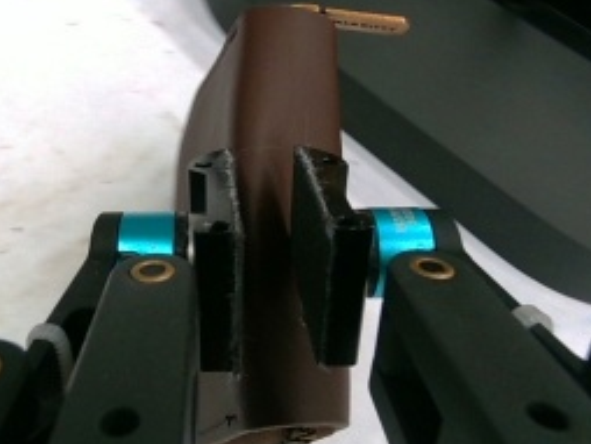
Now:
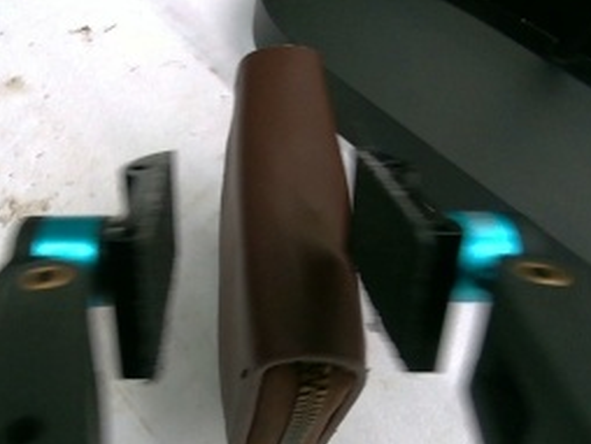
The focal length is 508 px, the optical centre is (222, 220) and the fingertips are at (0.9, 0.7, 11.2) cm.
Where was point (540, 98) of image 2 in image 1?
[496, 47]
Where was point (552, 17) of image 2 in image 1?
out of view
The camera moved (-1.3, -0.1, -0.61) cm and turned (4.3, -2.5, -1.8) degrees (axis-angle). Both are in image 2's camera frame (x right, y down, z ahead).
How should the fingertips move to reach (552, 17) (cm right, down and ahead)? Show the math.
Match in image 1: out of view, so can't triangulate
Estimated depth ~ 27.9 cm
Right of the camera ~ 18.4 cm
Down from the camera ~ -11.3 cm
Offset = (right, down, depth) - fingertips = (18.4, -11.3, 27.9) - (0.9, 0.7, 11.2) = (17.5, -12.0, 16.7) cm
Between the fingers? no
